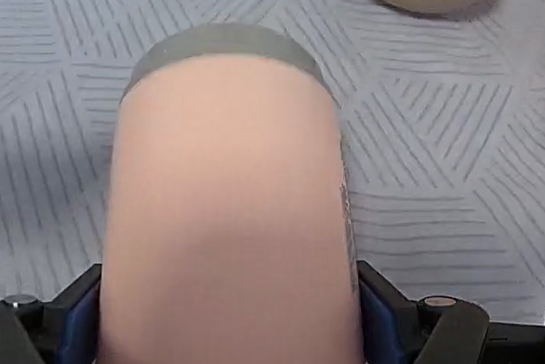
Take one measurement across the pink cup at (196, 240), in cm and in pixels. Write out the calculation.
Physical size ~ 5.0 cm
Edge pixels: (104, 242), (351, 238)
Apparent size = sqrt((351 - 104)**2 + (242 - 238)**2) = 247 px
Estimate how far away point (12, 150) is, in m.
0.197
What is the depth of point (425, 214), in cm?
17.9
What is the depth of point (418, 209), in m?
0.180
